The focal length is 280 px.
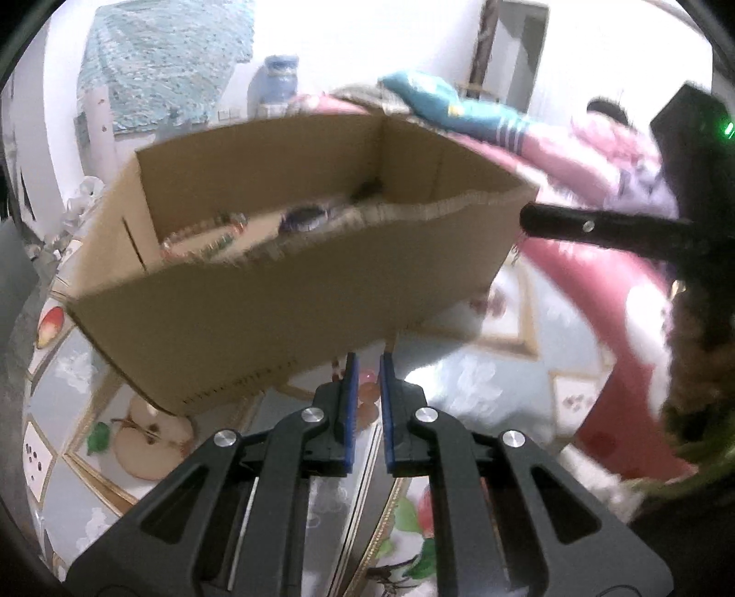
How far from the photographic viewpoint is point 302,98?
789 mm

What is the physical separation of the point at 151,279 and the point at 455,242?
16.2 cm

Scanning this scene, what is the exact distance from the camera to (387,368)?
0.108 m

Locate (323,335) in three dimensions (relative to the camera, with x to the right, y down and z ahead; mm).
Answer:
(-27, 25, 162)

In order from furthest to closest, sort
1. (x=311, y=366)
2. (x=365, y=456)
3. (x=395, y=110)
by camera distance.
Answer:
(x=395, y=110) → (x=311, y=366) → (x=365, y=456)

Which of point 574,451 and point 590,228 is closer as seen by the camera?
point 590,228

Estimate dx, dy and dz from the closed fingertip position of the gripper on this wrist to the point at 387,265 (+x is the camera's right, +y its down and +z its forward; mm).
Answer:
(10, -49, 18)

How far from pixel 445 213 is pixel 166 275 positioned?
133 mm

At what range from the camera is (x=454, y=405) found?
0.178m

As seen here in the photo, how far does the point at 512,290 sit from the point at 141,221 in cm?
36.3

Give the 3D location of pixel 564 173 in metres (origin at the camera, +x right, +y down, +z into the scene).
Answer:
(0.475, -0.291, 0.524)

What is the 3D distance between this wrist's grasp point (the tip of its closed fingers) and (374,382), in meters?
0.060

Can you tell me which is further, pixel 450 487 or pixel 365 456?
pixel 365 456

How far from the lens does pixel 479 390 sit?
18.8 centimetres

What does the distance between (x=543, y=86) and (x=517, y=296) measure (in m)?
2.854

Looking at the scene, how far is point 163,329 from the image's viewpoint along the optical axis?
0.092 metres

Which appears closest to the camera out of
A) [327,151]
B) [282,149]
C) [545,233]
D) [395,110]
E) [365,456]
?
[545,233]

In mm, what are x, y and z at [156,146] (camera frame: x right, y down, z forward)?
(-205, -140, 185)

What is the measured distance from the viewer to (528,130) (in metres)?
0.558

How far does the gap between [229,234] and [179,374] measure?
0.616 feet

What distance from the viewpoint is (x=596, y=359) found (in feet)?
0.718

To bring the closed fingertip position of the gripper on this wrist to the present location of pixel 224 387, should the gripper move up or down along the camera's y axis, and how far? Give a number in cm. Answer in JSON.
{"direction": "down", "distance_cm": 2.0}

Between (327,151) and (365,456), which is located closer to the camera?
(365,456)

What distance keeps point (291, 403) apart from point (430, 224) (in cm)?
13.6

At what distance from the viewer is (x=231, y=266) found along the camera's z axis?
9.4cm

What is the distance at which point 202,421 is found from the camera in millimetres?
143

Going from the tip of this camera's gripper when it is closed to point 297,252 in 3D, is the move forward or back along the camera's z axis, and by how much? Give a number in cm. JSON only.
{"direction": "back", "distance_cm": 2.3}
